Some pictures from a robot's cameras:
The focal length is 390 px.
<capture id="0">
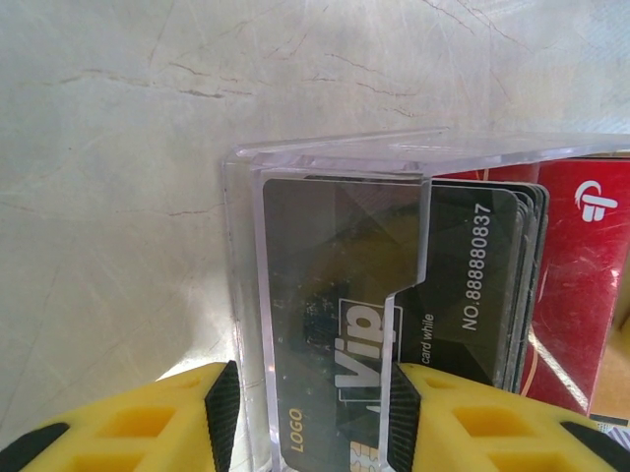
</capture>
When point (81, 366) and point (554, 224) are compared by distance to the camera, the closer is point (81, 366).
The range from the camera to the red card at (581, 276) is 0.108 meters.
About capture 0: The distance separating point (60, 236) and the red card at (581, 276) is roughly 0.131 meters.
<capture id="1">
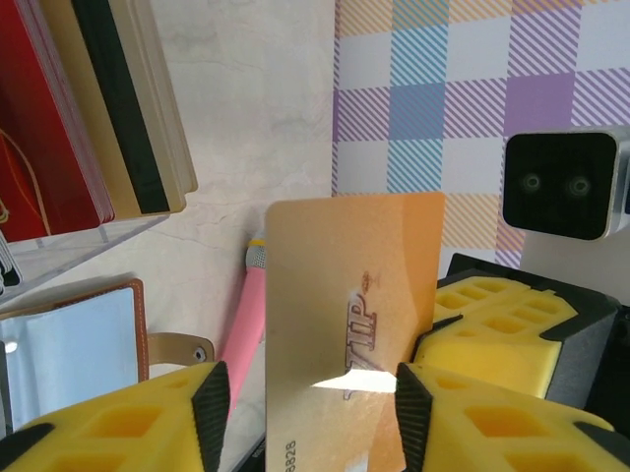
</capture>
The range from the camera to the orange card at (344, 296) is 0.090 meters.
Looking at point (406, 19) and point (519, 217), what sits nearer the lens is point (519, 217).
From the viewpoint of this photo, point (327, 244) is 0.084 meters away.
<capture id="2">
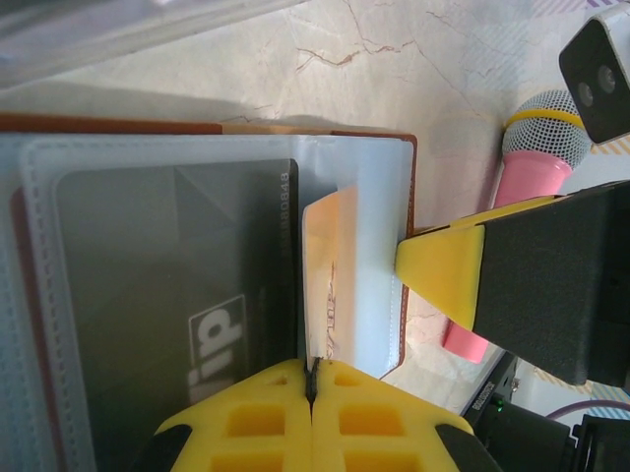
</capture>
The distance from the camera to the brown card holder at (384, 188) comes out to 0.139 meters.
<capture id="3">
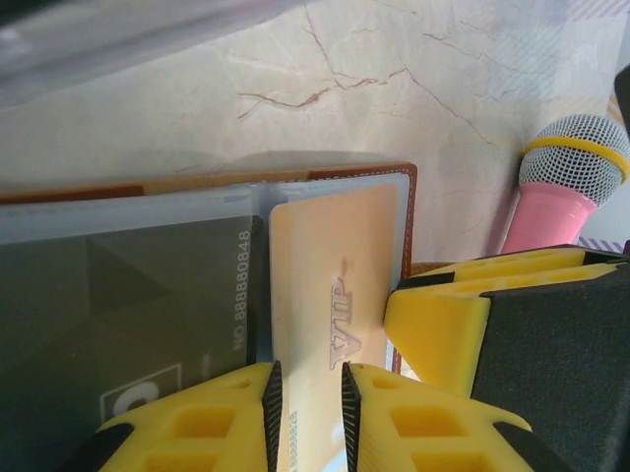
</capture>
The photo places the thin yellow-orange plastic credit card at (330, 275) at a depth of 0.103 meters.
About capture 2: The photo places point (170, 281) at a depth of 0.077 meters.
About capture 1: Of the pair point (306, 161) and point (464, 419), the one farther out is point (306, 161).
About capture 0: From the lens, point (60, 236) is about 0.075 meters away.
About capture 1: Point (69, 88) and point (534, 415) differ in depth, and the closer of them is point (534, 415).
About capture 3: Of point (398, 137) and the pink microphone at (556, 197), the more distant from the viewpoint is the pink microphone at (556, 197).
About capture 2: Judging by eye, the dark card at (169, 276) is 0.077 meters from the camera.
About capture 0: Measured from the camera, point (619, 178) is 0.094 meters away.
